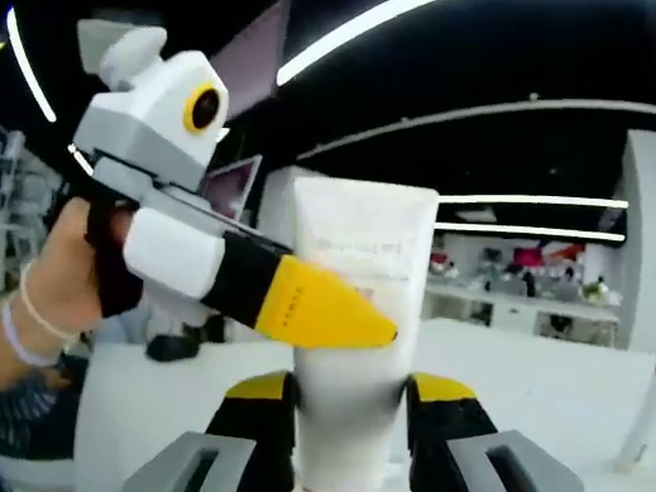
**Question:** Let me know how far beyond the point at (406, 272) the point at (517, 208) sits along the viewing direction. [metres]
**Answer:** 4.27

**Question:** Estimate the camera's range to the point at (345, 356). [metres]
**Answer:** 0.09

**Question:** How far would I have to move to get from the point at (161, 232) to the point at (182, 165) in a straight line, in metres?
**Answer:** 0.06

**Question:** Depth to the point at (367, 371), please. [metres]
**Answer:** 0.09

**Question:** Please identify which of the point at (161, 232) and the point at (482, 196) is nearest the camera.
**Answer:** point at (161, 232)

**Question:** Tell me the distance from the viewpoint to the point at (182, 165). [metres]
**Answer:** 0.12

